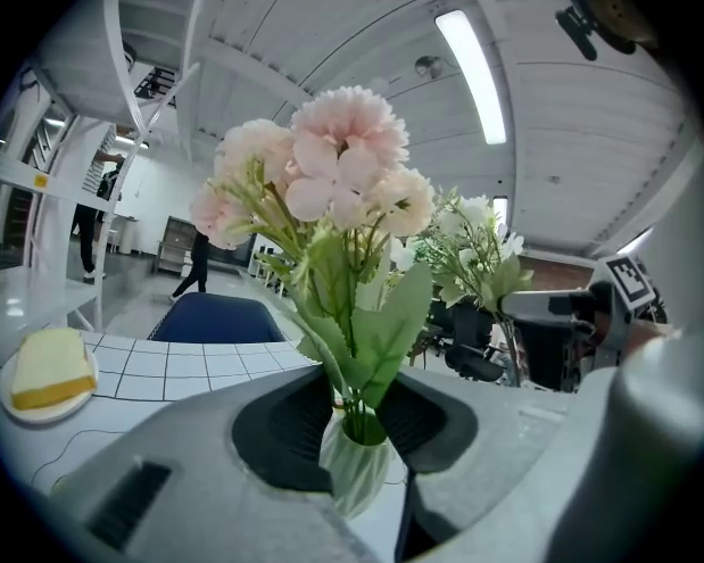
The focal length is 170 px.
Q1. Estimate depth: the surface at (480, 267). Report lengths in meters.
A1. 0.214

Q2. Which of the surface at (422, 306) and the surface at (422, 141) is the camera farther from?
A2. surface at (422, 141)

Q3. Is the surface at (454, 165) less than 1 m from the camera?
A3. no

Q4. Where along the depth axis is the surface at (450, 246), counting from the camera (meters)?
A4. 0.229

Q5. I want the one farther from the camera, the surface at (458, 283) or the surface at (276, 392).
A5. surface at (458, 283)

